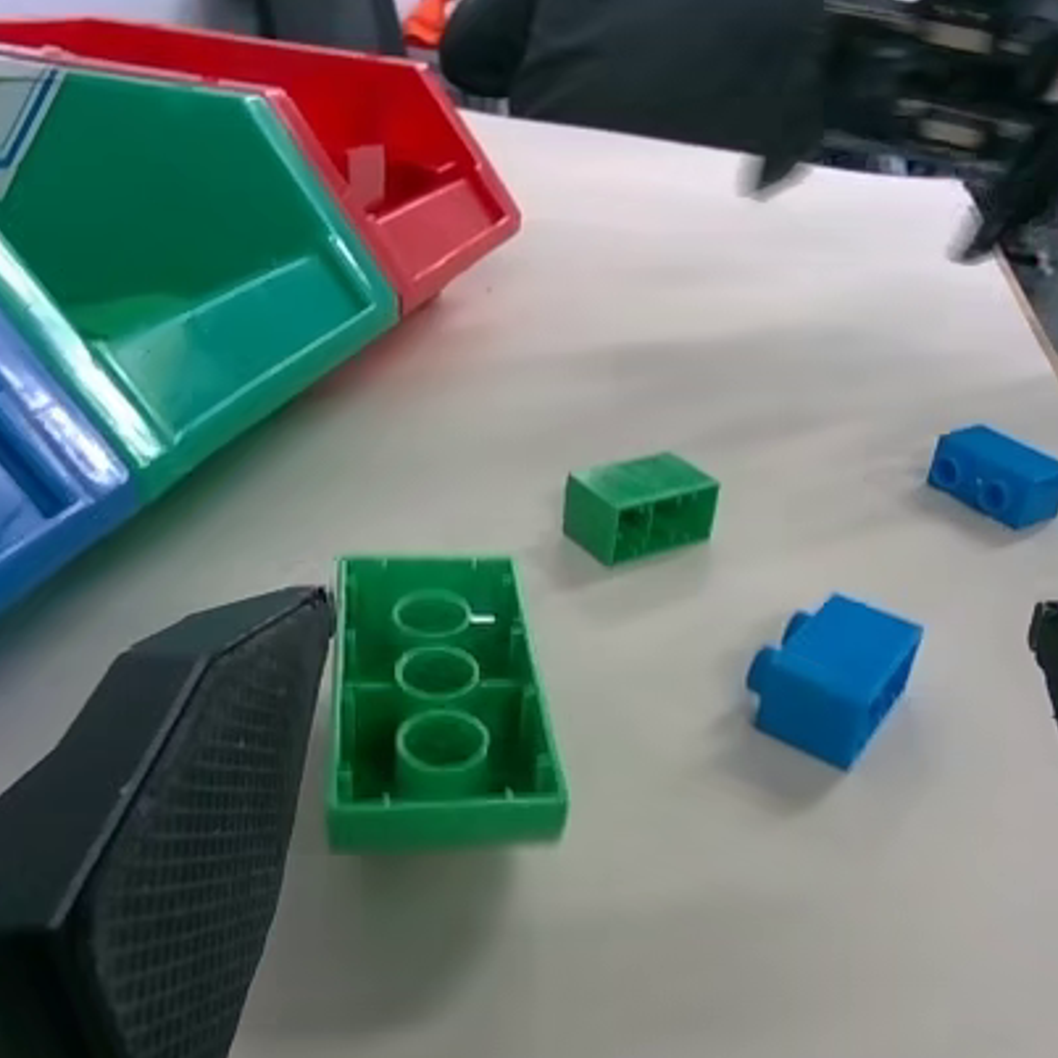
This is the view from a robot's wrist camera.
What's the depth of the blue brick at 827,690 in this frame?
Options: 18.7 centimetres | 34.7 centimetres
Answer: 18.7 centimetres
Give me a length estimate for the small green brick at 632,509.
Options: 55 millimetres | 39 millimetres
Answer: 39 millimetres
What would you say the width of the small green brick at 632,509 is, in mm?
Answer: 24 millimetres
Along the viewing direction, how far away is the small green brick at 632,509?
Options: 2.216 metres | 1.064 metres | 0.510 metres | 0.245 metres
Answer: 0.245 metres
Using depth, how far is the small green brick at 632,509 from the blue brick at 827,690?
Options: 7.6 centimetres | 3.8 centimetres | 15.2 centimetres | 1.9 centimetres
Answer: 7.6 centimetres
